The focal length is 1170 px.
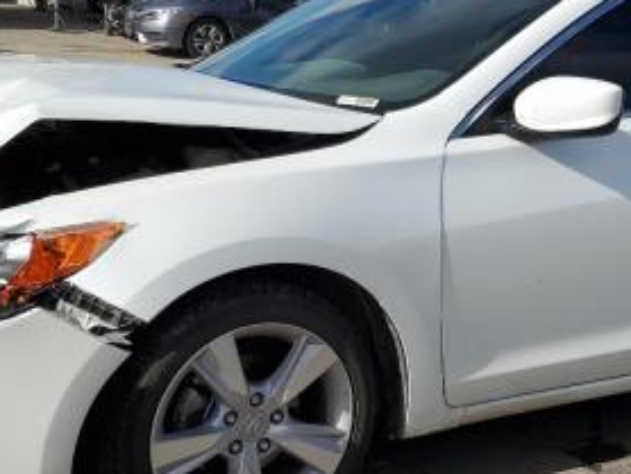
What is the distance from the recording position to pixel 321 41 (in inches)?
156

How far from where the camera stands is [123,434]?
2855mm

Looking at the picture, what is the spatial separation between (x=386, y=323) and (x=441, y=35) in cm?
99

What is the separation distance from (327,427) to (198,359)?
0.44 meters

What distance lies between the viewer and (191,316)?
286 centimetres

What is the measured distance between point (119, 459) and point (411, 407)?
0.82 m

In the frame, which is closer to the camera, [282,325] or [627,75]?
[282,325]

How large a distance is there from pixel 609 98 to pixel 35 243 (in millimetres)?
1505

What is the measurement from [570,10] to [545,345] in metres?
0.99

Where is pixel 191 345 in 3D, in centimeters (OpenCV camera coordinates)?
(-30, 26, 286)

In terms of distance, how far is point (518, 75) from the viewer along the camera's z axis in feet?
10.8

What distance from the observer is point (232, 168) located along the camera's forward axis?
2965 mm

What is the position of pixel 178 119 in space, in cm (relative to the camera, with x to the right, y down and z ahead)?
(-35, -30, 304)

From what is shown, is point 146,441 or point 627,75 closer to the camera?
point 146,441

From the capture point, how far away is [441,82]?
3.31 meters

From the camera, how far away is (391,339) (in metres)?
3.15

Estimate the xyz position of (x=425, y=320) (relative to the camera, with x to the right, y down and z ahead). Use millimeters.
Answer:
(298, 227, 3142)

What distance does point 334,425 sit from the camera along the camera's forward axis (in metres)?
3.13

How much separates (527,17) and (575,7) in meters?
0.14

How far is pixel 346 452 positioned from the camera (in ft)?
10.3
